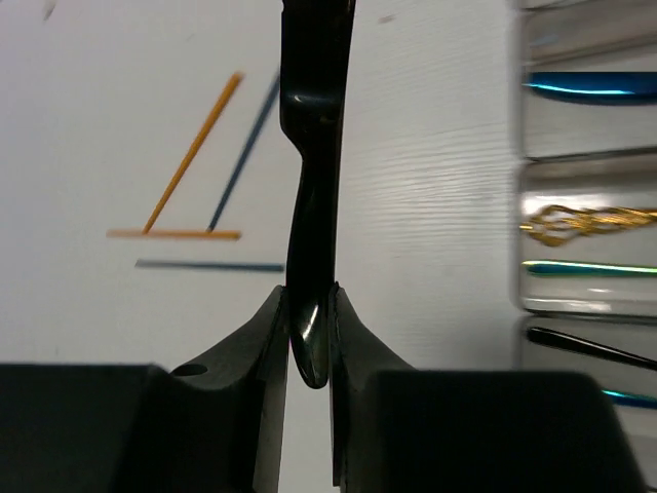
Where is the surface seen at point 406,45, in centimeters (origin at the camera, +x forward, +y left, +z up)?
(30.0, -5.8, 15.6)

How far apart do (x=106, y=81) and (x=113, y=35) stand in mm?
52

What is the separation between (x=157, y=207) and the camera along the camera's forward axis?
0.418 m

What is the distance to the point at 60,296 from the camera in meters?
0.498

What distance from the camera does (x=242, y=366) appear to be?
7.8 cm

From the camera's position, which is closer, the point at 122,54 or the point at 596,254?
the point at 596,254

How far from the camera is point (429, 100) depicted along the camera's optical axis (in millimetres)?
292

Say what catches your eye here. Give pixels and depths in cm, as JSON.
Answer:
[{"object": "blue knife", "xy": [590, 87], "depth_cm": 24.6}, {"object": "gold fork", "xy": [585, 221], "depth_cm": 24.6}, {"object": "black utensil", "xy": [313, 154], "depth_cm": 12.2}]

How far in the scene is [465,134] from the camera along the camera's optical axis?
28.0 cm

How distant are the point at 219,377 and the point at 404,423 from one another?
4.7cm

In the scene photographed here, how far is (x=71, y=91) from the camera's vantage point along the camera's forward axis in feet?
1.606

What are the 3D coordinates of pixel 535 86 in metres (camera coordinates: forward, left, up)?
(0.260, -0.135, 0.108)

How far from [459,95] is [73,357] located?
512mm

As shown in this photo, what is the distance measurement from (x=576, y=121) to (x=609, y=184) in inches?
1.74

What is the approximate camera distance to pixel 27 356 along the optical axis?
0.534 metres

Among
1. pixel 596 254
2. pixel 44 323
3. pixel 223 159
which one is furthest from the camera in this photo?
pixel 44 323

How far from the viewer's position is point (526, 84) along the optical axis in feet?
0.861

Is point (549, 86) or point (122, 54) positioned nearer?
point (549, 86)
